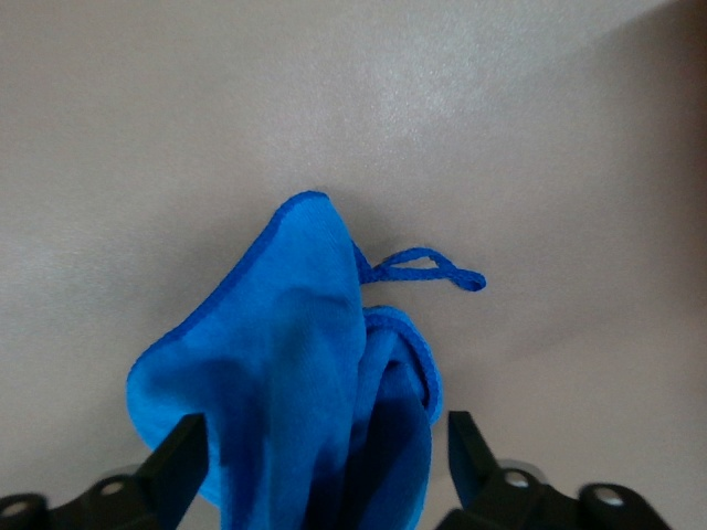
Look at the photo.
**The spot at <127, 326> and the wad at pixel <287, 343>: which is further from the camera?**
spot at <127, 326>

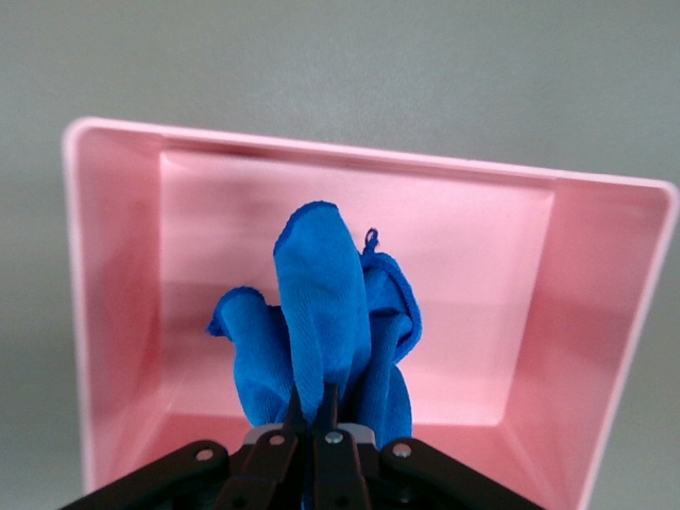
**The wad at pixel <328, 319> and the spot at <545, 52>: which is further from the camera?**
spot at <545, 52>

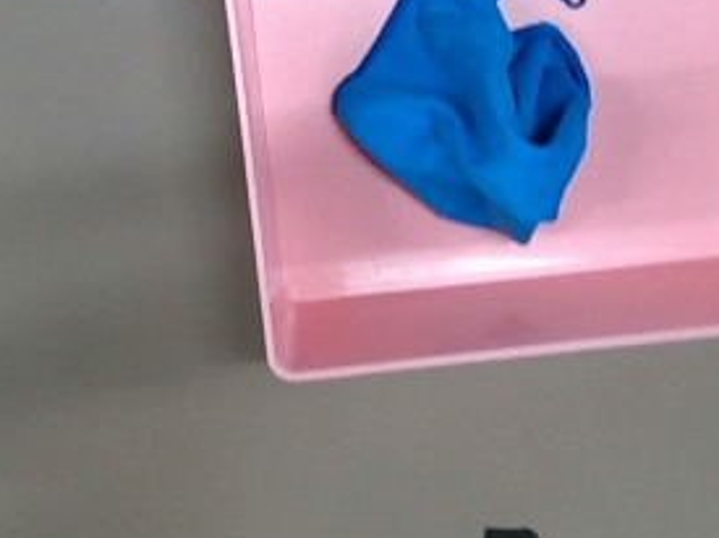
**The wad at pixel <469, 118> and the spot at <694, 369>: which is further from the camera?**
spot at <694, 369>

